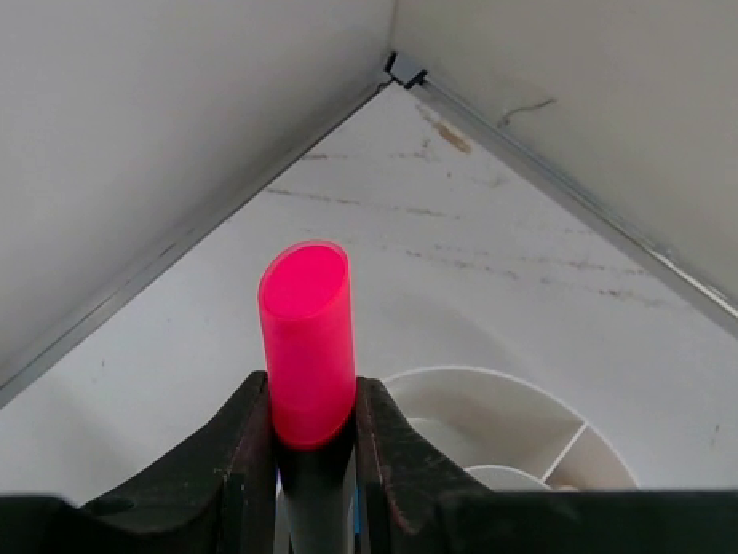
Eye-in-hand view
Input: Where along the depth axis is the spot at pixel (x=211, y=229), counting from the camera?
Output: 36.2 centimeters
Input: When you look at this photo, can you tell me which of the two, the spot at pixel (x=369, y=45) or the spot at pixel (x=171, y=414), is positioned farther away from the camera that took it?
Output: the spot at pixel (x=369, y=45)
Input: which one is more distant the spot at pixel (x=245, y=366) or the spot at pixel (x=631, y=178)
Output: the spot at pixel (x=631, y=178)
